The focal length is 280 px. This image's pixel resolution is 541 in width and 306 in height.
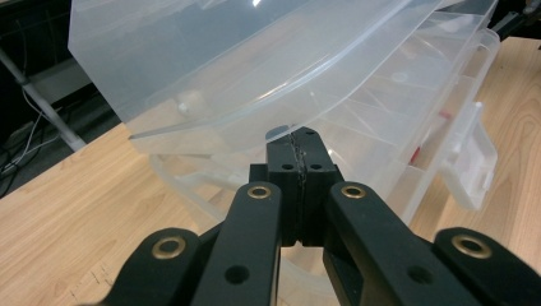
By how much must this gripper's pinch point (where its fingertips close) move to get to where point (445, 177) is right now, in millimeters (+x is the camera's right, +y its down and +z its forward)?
(115, 16, 85)

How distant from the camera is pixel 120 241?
0.280 meters

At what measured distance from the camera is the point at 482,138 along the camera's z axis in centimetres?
22.6

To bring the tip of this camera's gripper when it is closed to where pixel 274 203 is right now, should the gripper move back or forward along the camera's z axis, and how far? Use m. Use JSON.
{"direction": "back", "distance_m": 0.040}

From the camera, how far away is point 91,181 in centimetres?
34.7

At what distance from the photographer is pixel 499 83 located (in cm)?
38.1

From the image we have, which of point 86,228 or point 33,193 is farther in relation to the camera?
point 33,193

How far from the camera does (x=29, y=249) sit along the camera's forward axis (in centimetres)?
28.7

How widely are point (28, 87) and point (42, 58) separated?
0.333 metres

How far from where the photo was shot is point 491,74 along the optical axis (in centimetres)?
39.7

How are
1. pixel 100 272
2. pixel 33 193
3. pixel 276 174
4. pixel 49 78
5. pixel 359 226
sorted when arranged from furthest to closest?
pixel 49 78 → pixel 33 193 → pixel 100 272 → pixel 276 174 → pixel 359 226

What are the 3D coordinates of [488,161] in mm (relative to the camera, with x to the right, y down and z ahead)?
(182, 7, 230)

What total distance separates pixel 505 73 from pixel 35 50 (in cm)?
191.2

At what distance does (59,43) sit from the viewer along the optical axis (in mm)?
1507

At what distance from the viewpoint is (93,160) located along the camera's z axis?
378 millimetres

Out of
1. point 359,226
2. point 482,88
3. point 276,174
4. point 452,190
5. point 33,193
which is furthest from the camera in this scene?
point 482,88

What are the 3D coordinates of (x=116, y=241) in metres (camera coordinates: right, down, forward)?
(-0.157, 0.090, 0.281)

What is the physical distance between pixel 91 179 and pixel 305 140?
13.69 inches

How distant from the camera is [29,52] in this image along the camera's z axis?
1.407 m

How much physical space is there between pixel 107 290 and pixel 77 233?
0.085 m

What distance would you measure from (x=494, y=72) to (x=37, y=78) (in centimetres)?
168.8

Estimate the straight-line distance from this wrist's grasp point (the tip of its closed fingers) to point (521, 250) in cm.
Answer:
24.0

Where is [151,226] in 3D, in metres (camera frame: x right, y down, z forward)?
(-0.125, 0.076, 0.289)

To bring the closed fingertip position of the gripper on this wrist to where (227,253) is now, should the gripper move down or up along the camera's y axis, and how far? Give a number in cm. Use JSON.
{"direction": "down", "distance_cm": 1.8}

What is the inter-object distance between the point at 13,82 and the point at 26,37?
239 millimetres

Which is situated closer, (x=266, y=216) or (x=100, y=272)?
(x=266, y=216)

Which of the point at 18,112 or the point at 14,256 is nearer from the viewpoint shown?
the point at 14,256
